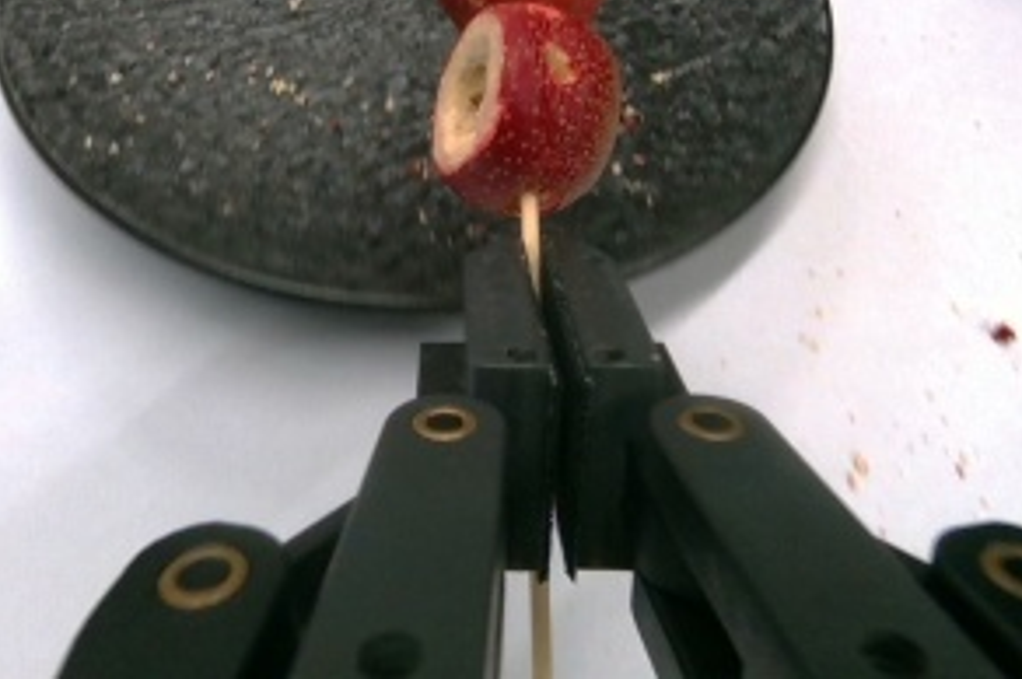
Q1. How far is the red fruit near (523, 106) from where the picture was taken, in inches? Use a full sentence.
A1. From the viewpoint of this photo, the red fruit near (523, 106) is 3 inches away.

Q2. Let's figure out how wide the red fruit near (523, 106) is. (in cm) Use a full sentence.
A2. The real-world width of the red fruit near (523, 106) is close to 2 centimetres.

